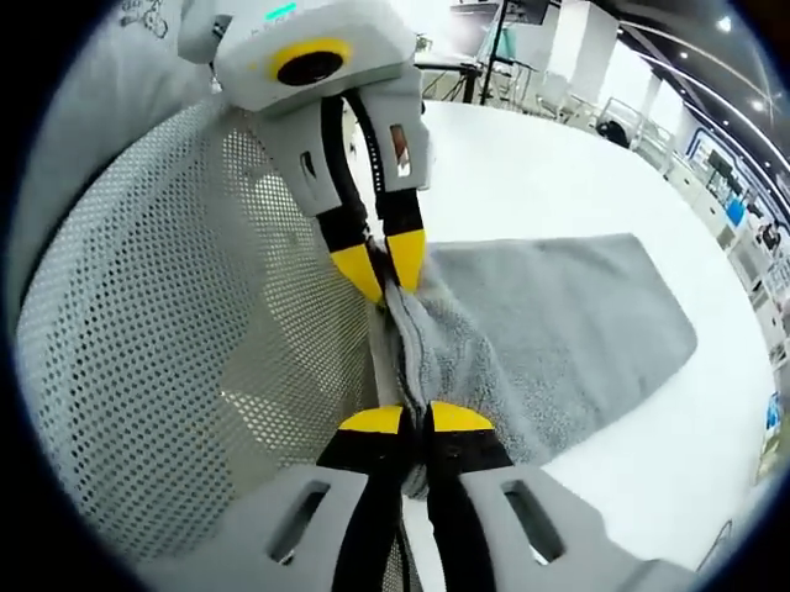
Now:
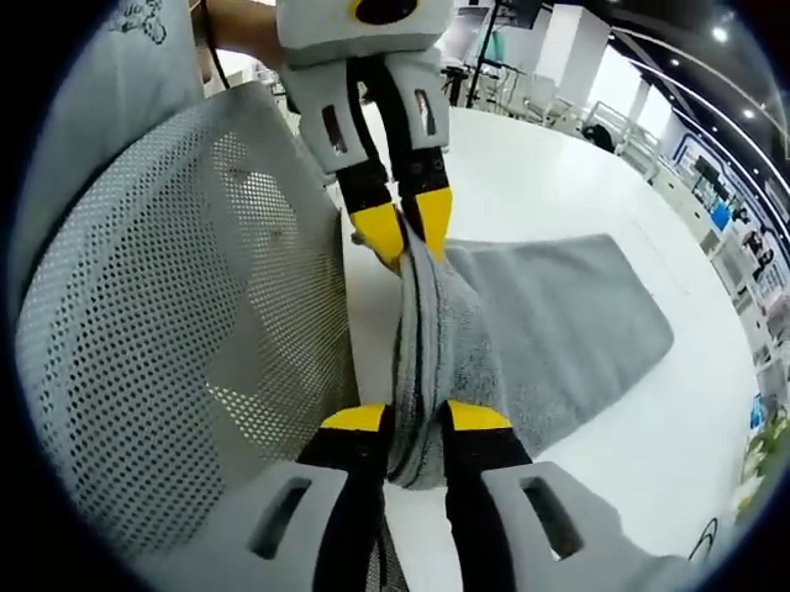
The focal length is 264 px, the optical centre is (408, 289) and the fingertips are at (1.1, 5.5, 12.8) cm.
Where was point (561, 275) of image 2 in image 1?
[582, 274]
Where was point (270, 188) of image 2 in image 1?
[282, 191]
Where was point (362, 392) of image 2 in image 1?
[380, 394]
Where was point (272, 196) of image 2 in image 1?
[284, 199]
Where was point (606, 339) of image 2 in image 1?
[626, 340]
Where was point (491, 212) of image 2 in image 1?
[510, 210]
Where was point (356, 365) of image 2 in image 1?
[375, 367]
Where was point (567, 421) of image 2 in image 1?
[586, 422]
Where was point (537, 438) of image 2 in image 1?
[556, 439]
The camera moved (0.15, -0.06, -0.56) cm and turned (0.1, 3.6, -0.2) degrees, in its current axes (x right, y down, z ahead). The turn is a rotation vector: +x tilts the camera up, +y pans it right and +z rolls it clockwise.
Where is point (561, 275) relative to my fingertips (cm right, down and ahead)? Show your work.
In image 1: (582, 274)
Lens distortion: too large to triangulate
Depth by eye ≈ 24.7 cm
Right of the camera ≈ 16.2 cm
Down from the camera ≈ -1.4 cm
Offset = (right, down, depth) - fingertips = (16.2, -1.4, 24.7) - (1.1, 5.5, 12.8) = (15.1, -6.9, 11.9) cm
If I closed now, would that point be between the fingertips? no
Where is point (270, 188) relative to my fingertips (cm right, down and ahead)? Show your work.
In image 1: (282, 191)
Lens distortion: too large to triangulate
Depth by eye ≈ 16.8 cm
Right of the camera ≈ -10.4 cm
Down from the camera ≈ -7.6 cm
Offset = (right, down, depth) - fingertips = (-10.4, -7.6, 16.8) - (1.1, 5.5, 12.8) = (-11.5, -13.1, 4.0) cm
If I closed now, would that point be between the fingertips? no
